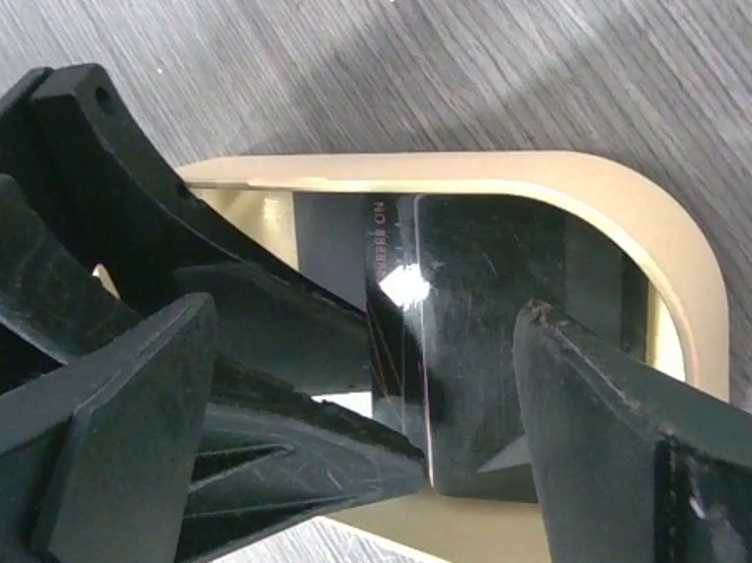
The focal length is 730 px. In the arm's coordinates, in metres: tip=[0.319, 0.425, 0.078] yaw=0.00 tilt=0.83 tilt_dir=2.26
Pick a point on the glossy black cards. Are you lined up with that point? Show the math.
Glossy black cards: at (477, 316)
Spot straight below the gripper: (441, 266)
Error right in the picture ≈ 0.008 m
Error up in the picture ≈ -0.012 m
Picture right, in the arm's axes = (cos(yaw), sin(yaw)) = (cos(0.00), sin(0.00)) = (1.000, 0.000)
Picture up, in the arm's axes = (-sin(yaw), cos(yaw)) = (0.000, 1.000)
Move = error right × picture right + error up × picture up = 0.008 × (1.000, 0.000) + (-0.012) × (0.000, 1.000) = (0.008, -0.012) m
New position = tip + move = (0.319, 0.425) + (0.008, -0.012) = (0.327, 0.413) m
Length of the move = √(0.008² + (-0.012)²) = 0.014 m
Lined up (within 0.02 m)? 0.014 < 0.02, so yes
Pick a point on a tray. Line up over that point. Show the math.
Tray: at (685, 266)
Spot straight below the gripper: (441, 266)
Error right in the picture ≈ 0.055 m
Error up in the picture ≈ 0.010 m
Picture right, in the arm's axes = (cos(yaw), sin(yaw)) = (cos(0.00), sin(0.00)) = (1.000, 0.000)
Picture up, in the arm's axes = (-sin(yaw), cos(yaw)) = (0.000, 1.000)
Move = error right × picture right + error up × picture up = 0.055 × (1.000, 0.000) + 0.010 × (0.000, 1.000) = (0.055, 0.010) m
New position = tip + move = (0.319, 0.425) + (0.055, 0.010) = (0.374, 0.435) m
Length of the move = √(0.055² + 0.010²) = 0.056 m
Already lined up (within 0.02 m)? 0.056 ≥ 0.02, so no
